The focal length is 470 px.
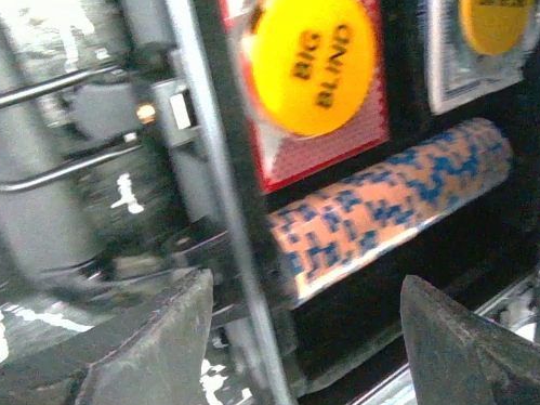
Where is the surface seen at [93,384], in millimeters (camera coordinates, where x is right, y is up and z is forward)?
(-27, -28, 72)

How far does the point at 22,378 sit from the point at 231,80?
3.76 inches

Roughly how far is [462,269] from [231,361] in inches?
5.64

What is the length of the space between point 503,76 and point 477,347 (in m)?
0.198

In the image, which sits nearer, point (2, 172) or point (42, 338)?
point (2, 172)

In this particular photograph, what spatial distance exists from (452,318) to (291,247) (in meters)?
0.084

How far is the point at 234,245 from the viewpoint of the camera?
15.3cm

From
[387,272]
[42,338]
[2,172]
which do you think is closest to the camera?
[2,172]

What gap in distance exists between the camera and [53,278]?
15.9 centimetres

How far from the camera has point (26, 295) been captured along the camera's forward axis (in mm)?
173

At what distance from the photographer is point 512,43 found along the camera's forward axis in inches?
8.41

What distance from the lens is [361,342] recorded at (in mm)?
237

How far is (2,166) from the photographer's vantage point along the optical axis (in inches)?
5.48

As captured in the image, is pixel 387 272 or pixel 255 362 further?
pixel 387 272

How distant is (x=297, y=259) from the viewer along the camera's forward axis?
0.578ft

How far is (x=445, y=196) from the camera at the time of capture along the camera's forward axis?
20.9 centimetres

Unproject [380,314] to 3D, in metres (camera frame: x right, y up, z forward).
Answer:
(0.061, -0.062, 0.250)

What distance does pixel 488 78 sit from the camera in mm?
231

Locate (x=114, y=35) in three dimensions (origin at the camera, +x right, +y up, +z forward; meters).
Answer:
(-0.051, 0.056, 0.164)

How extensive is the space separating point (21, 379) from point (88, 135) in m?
0.105

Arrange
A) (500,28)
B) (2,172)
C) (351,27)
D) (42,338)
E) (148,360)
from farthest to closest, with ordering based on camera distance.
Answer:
(500,28), (42,338), (351,27), (2,172), (148,360)

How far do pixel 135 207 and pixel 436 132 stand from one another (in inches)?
5.74

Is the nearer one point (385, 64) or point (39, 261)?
point (39, 261)
